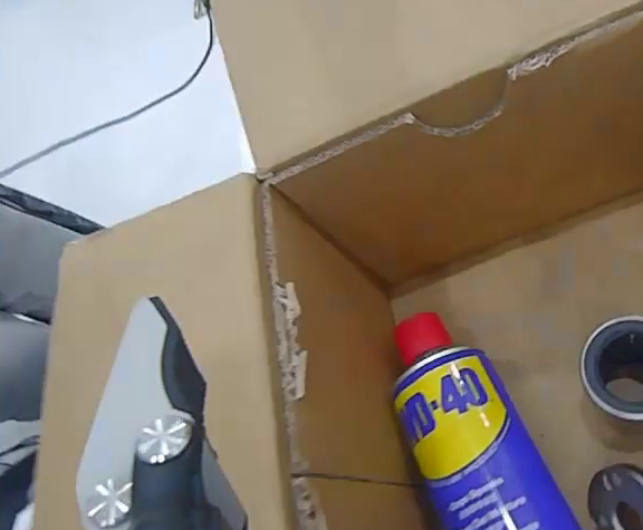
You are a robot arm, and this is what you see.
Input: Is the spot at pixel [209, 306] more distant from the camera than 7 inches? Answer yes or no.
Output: yes
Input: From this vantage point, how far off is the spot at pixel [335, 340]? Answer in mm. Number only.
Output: 280
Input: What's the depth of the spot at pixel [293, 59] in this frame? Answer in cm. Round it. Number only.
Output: 29
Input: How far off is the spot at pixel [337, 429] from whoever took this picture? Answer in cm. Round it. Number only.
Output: 25
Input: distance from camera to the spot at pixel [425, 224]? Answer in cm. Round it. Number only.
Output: 33
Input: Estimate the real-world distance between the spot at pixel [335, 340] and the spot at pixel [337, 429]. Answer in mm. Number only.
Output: 49
